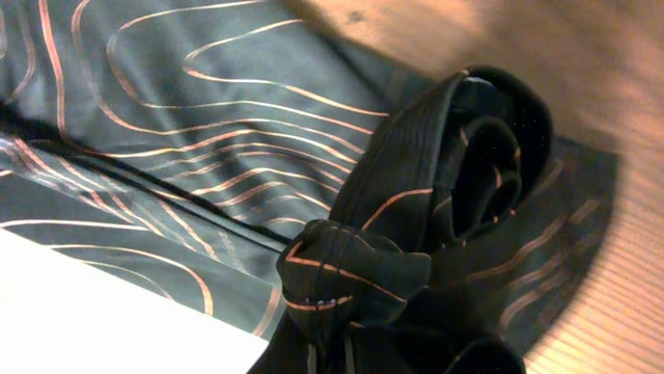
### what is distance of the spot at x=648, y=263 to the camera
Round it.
6in.

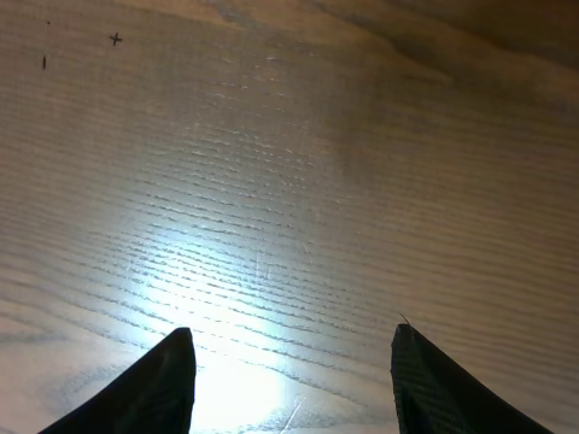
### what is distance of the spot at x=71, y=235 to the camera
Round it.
8in.

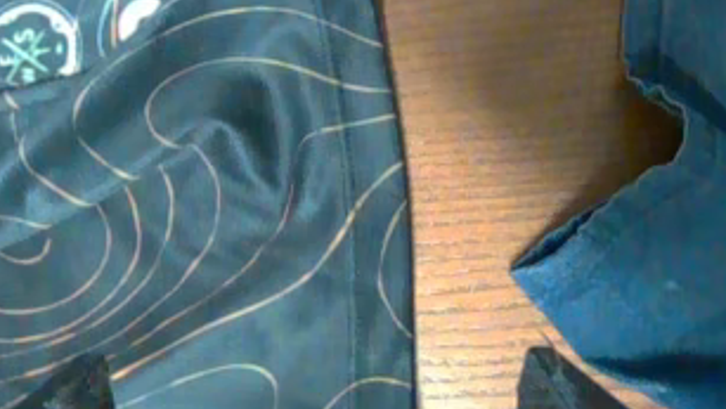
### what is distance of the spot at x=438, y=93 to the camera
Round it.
10in.

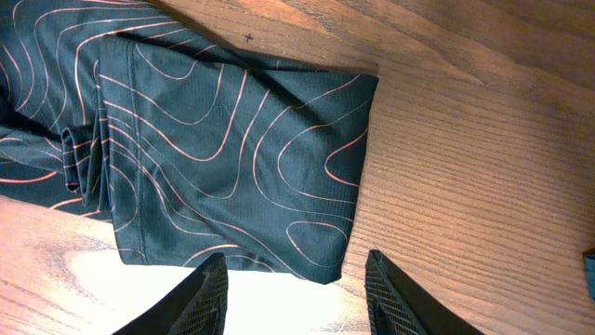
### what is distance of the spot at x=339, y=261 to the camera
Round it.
8in.

